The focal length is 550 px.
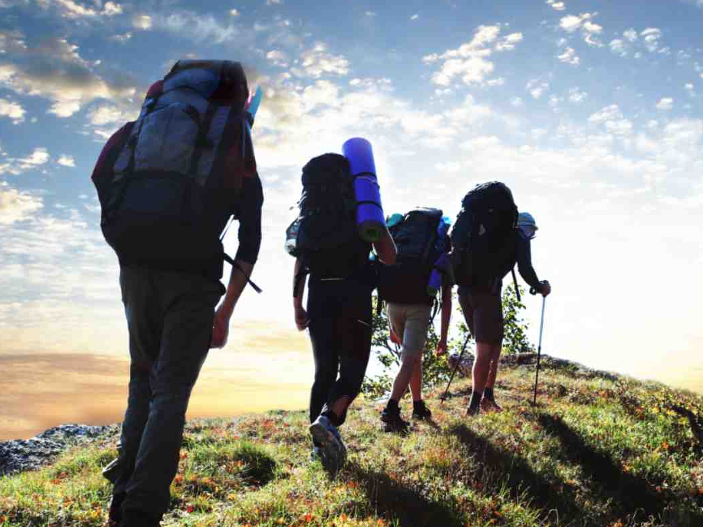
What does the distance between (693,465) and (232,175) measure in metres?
6.65

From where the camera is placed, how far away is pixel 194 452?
649 cm

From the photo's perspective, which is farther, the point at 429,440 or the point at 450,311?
the point at 450,311

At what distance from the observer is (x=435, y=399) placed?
11.8 metres

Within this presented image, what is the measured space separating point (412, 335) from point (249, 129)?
14.3ft

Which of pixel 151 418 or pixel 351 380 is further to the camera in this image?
pixel 351 380

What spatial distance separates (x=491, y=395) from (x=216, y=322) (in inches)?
246

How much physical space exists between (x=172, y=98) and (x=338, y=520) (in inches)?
123

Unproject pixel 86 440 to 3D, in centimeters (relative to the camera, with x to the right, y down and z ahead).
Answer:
(-520, 348, 1069)

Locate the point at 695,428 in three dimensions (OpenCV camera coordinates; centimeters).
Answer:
(456, 219, 746)

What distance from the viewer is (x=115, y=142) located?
149 inches

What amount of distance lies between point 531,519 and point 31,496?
431 centimetres

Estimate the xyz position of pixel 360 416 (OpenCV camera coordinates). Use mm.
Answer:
(165, 2740, 9889)

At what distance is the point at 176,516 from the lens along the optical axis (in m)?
4.64

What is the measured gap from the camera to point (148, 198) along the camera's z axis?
11.0 ft

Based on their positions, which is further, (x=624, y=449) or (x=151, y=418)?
(x=624, y=449)

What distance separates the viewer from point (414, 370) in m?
7.74

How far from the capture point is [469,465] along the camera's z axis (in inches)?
200

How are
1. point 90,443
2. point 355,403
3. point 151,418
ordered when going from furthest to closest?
point 355,403
point 90,443
point 151,418

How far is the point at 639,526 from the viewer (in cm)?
504

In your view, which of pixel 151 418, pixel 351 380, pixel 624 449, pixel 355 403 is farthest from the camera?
pixel 355 403

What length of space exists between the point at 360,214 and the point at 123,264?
200 cm

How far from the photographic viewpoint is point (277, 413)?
1275 cm
